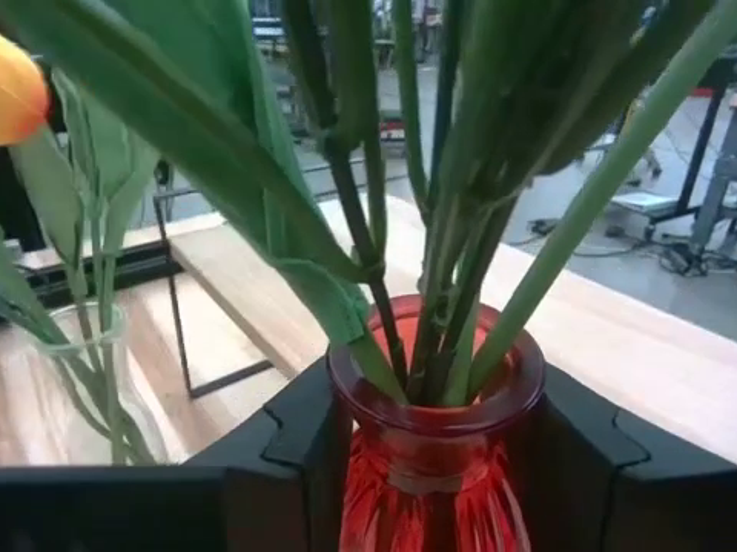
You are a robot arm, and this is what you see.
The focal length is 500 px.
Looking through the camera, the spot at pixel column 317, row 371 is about 9.1 centimeters away.
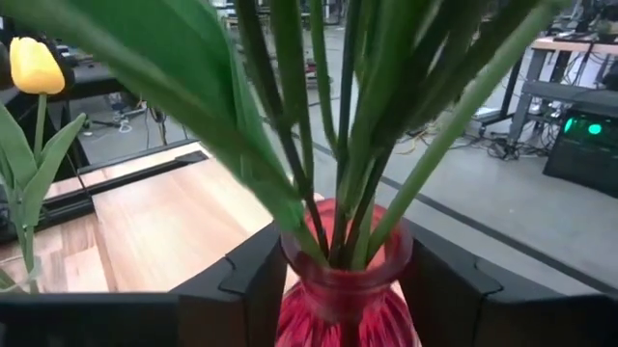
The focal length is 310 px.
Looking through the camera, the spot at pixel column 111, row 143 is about 279.2 centimeters away.
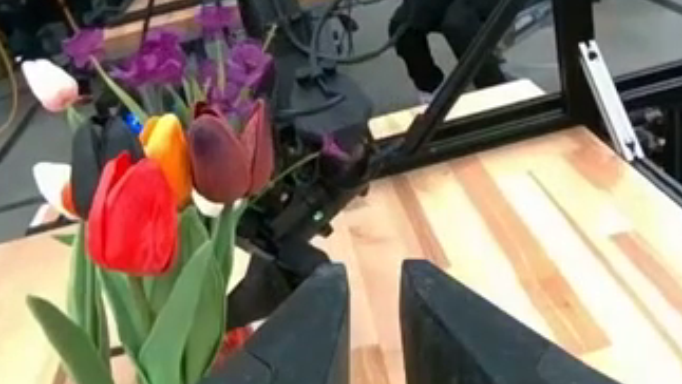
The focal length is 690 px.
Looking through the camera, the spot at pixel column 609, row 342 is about 55.0 centimeters away.
